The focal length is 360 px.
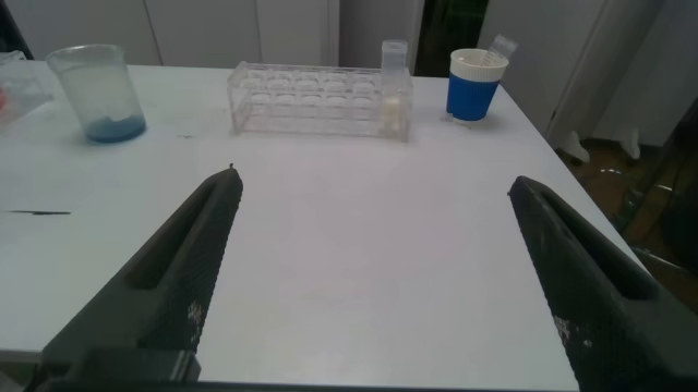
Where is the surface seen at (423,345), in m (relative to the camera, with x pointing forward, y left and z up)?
(0.258, -0.056, -0.107)

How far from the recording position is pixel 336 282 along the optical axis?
299mm

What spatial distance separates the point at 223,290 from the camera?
0.290 m

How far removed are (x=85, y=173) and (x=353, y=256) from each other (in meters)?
0.331

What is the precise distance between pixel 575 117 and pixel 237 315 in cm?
181.5

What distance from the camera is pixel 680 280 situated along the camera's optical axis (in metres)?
1.164

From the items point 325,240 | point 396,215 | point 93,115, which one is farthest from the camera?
point 93,115

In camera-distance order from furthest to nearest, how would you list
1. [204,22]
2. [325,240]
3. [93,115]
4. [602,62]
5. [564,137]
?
[564,137]
[602,62]
[204,22]
[93,115]
[325,240]

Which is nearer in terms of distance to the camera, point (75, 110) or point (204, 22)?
point (75, 110)

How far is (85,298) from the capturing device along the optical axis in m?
0.278

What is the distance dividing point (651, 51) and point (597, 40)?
0.419 metres

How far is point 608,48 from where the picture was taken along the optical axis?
141.2cm

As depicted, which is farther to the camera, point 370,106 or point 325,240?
point 370,106

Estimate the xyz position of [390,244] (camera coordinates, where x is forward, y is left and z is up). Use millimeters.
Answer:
(333, -41, -42)

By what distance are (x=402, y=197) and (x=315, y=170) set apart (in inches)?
4.30

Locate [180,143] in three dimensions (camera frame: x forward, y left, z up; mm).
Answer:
(462, 218, 75)

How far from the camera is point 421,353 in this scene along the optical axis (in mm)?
254

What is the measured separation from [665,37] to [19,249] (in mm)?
2152

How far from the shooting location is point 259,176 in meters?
0.409

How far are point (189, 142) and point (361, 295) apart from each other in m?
0.321

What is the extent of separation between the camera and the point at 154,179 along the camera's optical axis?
40.0cm

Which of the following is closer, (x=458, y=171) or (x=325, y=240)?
(x=325, y=240)

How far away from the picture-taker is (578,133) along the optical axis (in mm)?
1719
